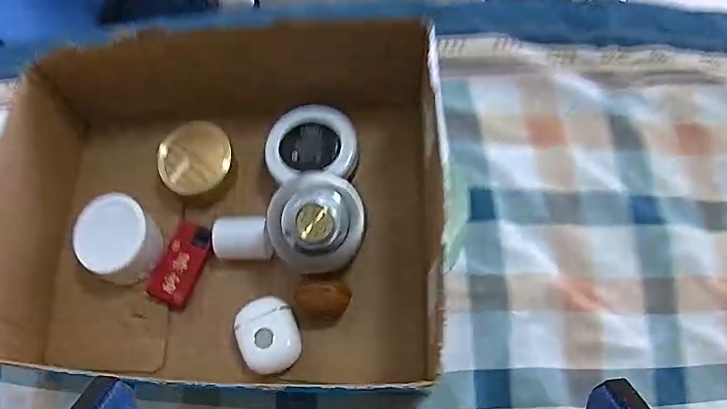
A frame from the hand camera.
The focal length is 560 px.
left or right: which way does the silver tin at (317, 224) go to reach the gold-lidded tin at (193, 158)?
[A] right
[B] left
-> [B] left
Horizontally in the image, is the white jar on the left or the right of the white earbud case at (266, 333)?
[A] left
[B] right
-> [A] left
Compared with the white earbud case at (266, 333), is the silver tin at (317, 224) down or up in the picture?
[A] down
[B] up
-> [B] up
